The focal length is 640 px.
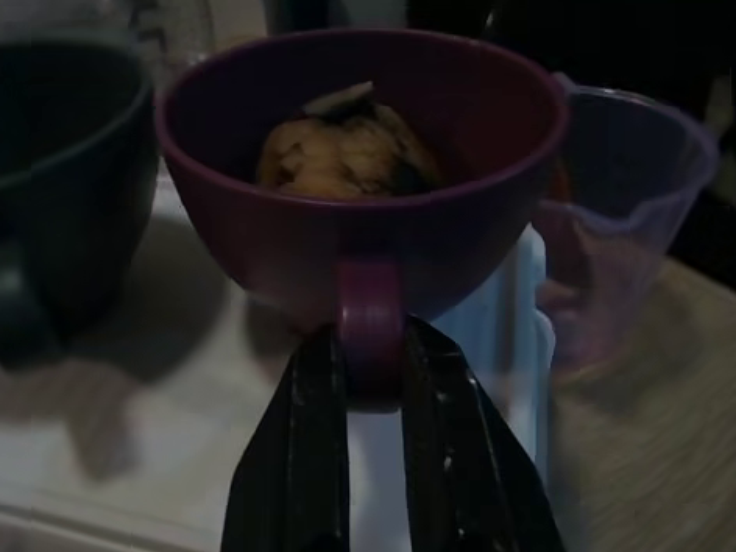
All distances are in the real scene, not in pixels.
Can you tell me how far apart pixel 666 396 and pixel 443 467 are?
243 mm

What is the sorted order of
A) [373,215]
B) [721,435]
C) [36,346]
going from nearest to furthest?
[373,215] → [36,346] → [721,435]

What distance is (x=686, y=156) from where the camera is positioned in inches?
9.78

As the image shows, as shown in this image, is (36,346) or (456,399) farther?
(36,346)

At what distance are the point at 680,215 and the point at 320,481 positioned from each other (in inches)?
8.27

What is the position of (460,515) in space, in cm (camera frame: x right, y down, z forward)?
(1.0, 2.5, 6.8)

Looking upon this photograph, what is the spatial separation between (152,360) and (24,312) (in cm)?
5.3

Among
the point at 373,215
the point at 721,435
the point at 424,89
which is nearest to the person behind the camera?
the point at 373,215

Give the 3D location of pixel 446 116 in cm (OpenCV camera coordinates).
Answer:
(2.2, -4.5, 18.3)

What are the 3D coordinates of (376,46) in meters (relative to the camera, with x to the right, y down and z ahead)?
(0.002, -0.065, 0.180)

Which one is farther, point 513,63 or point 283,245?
point 513,63

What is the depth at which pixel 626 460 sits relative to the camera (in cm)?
25.8

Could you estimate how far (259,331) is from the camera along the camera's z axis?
195 millimetres

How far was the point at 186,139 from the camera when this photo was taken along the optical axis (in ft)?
0.51

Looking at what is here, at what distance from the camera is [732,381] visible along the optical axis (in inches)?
11.24

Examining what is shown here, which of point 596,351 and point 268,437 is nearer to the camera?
point 268,437

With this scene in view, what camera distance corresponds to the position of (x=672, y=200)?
0.23 meters

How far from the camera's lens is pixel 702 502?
24.2 centimetres

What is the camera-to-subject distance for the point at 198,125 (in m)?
0.16

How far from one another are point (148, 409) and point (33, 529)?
4.0cm

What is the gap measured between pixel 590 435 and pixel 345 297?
0.651 feet

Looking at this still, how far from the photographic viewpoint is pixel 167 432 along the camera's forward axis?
0.555 ft

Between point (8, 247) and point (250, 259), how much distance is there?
2.51 inches
